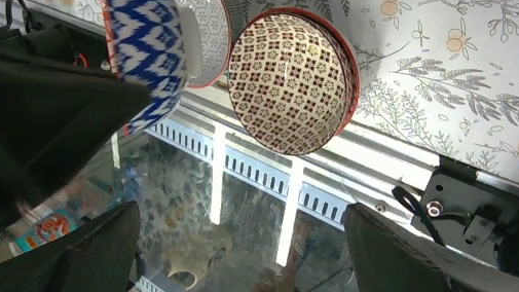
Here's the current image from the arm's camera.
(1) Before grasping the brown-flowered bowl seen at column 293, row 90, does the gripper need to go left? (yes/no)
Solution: No.
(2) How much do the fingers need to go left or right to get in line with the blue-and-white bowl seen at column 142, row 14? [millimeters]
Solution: Roughly 55 mm to the left for the blue-and-white bowl seen at column 142, row 14.
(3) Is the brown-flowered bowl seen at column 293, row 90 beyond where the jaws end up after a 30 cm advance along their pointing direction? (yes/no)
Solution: No.
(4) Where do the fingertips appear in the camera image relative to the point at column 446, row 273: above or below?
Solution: The fingertips appear above the point at column 446, row 273 in the camera image.
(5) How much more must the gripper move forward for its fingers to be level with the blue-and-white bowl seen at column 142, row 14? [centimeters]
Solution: It's 11.2 cm.
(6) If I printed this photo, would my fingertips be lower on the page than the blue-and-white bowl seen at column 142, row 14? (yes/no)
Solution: Yes.
